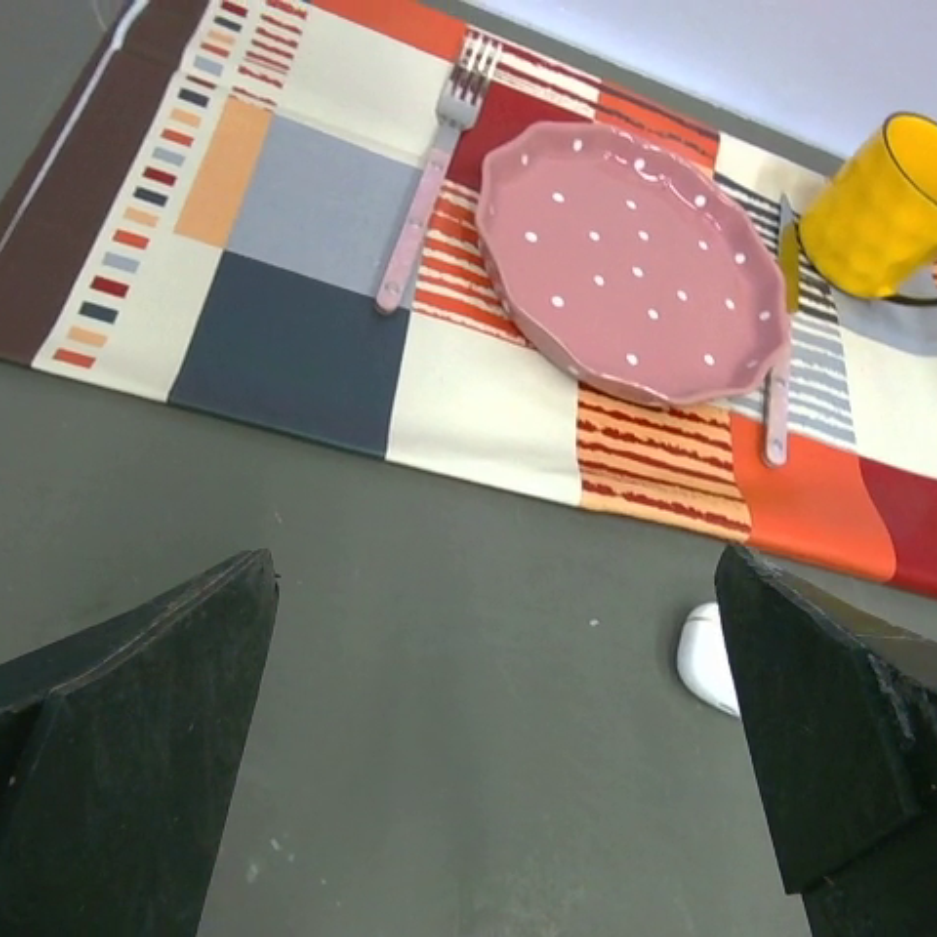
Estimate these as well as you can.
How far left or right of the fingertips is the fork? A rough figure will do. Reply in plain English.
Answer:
2 centimeters to the left to line up with the fork.
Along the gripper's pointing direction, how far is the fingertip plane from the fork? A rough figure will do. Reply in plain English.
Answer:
39 centimeters along the approach axis.
